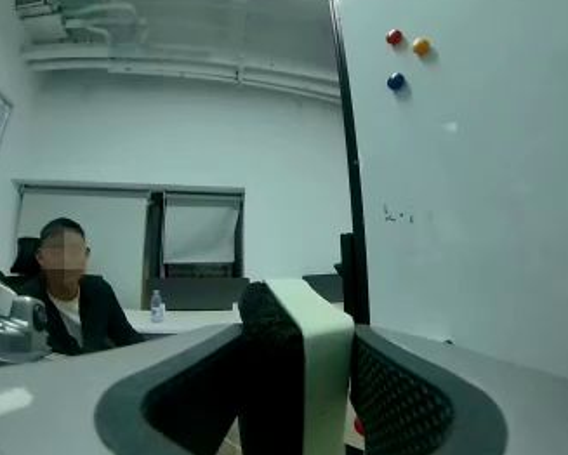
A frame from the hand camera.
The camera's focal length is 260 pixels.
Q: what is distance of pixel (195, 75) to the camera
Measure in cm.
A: Roughly 213.5cm from the viewpoint.
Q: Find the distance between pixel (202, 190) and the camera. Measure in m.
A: The camera is 2.281m from pixel (202, 190).
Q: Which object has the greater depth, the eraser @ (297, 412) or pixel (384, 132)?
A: That would be pixel (384, 132).
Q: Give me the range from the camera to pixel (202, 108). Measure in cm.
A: It's about 230.1cm away.
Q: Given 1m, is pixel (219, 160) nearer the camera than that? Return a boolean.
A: False
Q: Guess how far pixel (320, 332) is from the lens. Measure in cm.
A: About 8.4cm.
